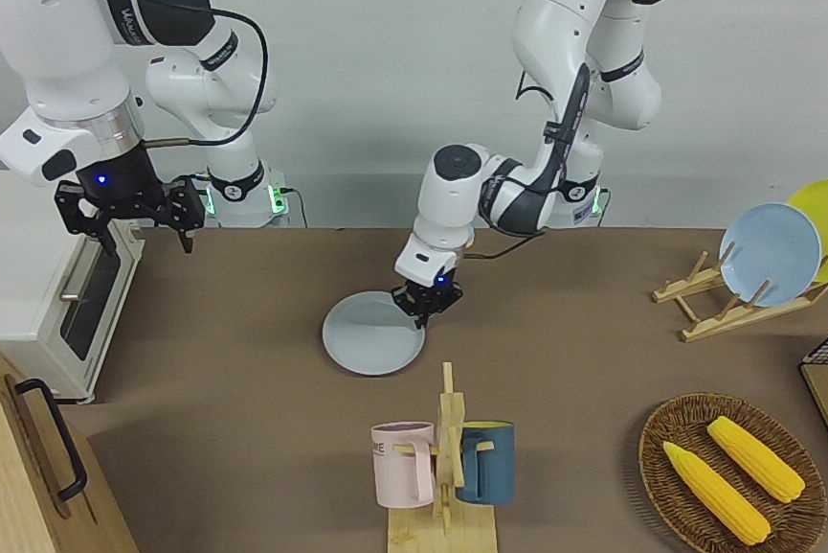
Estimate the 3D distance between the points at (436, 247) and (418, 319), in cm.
20.5
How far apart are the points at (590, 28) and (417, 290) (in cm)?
46.7
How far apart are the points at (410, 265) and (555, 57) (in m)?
0.357
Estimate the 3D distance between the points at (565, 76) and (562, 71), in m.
0.008
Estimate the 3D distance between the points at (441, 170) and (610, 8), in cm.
47.0
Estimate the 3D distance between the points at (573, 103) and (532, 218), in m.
0.169
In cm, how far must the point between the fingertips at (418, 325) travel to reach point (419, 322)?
2.5
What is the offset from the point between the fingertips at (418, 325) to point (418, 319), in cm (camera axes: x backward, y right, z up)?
2.6, 0.0, 1.0
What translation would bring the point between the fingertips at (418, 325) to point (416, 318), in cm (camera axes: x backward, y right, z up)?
2.7, -0.4, 1.2
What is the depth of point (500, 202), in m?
0.879
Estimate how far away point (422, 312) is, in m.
1.054
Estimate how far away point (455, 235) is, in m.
0.886
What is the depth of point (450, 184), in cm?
81.6
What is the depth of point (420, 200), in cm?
86.4
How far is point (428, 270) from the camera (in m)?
0.891
